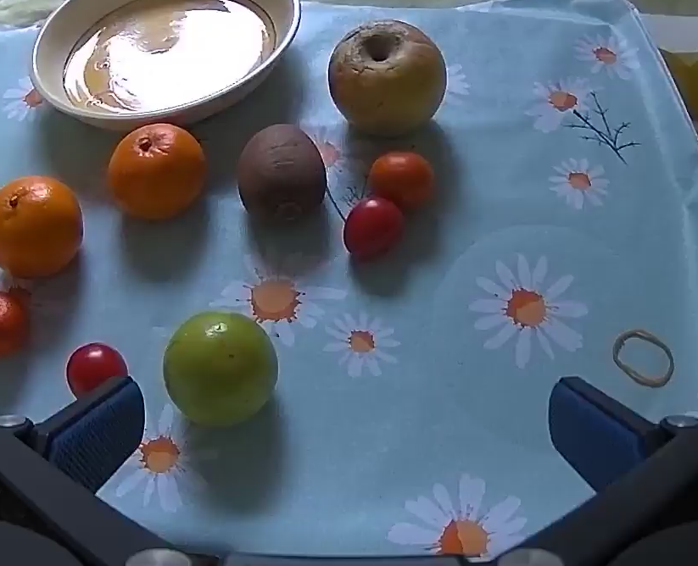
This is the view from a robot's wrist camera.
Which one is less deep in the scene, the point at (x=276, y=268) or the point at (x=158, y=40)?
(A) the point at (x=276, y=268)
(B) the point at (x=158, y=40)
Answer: A
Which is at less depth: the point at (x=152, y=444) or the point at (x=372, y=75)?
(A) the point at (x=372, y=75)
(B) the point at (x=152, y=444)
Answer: B
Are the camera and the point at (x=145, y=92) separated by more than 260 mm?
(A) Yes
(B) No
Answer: A
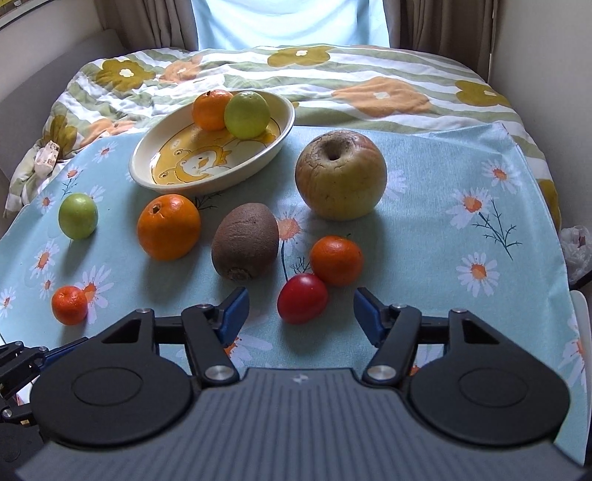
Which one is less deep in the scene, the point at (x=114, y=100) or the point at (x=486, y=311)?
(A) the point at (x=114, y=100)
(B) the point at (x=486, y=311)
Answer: B
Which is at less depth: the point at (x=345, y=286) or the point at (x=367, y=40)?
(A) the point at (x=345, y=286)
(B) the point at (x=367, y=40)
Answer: A
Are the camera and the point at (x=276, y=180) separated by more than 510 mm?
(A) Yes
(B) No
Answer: B
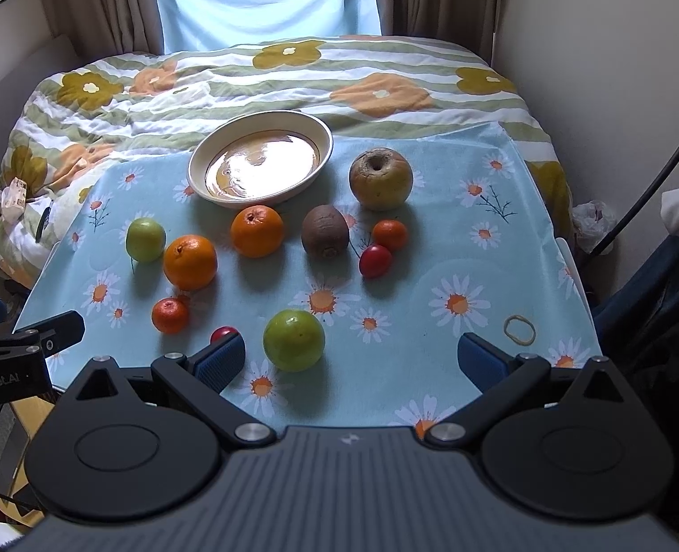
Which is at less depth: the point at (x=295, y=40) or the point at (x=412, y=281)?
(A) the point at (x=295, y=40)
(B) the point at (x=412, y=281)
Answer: B
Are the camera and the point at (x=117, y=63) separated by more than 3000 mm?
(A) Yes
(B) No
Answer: B
